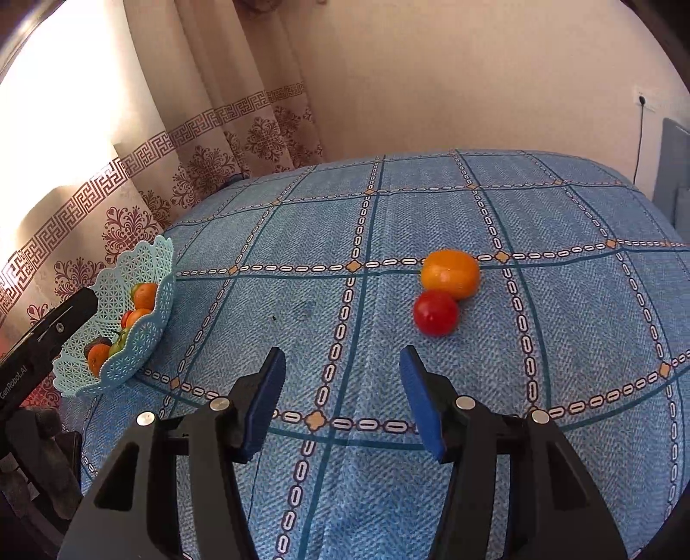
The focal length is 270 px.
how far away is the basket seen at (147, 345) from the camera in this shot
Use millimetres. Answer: Looks like 172 millimetres.
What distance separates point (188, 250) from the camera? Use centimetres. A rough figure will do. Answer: Maybe 32 centimetres.
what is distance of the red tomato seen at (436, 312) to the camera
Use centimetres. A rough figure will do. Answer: I'd say 15 centimetres.
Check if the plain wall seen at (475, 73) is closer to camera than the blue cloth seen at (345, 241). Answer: Nope.
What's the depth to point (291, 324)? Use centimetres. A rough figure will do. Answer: The camera is 20 centimetres from point (291, 324).
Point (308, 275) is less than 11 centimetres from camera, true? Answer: Nope.
